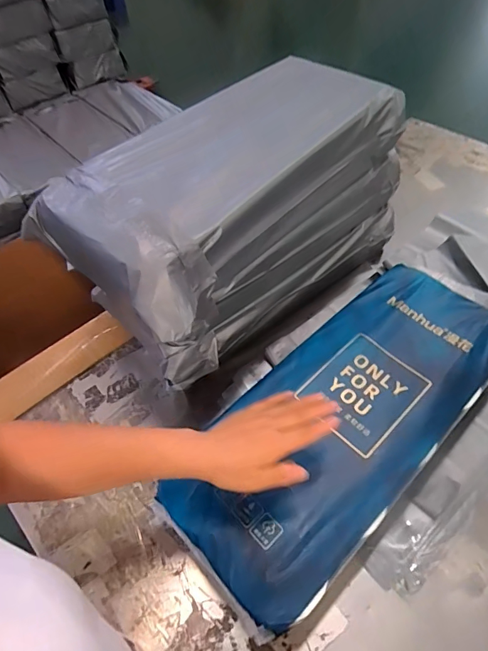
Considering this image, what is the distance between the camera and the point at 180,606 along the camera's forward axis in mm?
520

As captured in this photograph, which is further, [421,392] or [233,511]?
[421,392]

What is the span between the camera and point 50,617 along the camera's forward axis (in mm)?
253

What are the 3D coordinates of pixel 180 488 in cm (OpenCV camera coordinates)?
(-7.6, 19.7, 50.3)

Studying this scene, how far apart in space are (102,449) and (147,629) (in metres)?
0.265

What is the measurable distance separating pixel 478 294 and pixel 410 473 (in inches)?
14.20

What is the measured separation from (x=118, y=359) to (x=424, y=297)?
53.3 centimetres

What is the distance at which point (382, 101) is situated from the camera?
654 millimetres

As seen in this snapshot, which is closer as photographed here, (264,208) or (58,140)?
(264,208)

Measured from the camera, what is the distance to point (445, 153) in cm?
110.7

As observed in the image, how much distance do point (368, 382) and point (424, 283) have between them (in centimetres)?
22.7

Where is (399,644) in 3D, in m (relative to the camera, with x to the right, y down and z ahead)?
(0.184, 0.379, 0.495)

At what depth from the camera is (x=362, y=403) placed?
557 millimetres

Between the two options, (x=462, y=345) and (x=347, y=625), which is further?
(x=462, y=345)

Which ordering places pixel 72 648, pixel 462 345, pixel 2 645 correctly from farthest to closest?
pixel 462 345 > pixel 72 648 > pixel 2 645

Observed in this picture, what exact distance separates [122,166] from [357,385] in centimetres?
43.2

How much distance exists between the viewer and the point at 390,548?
1.788 ft

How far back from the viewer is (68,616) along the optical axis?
263mm

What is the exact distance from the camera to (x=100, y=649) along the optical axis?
0.272 metres

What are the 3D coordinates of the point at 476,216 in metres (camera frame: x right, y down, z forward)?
(0.523, -0.245, 0.938)

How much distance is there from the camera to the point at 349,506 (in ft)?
1.581

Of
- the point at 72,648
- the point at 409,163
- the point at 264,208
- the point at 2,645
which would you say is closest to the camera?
the point at 2,645

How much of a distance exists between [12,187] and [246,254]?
954 mm
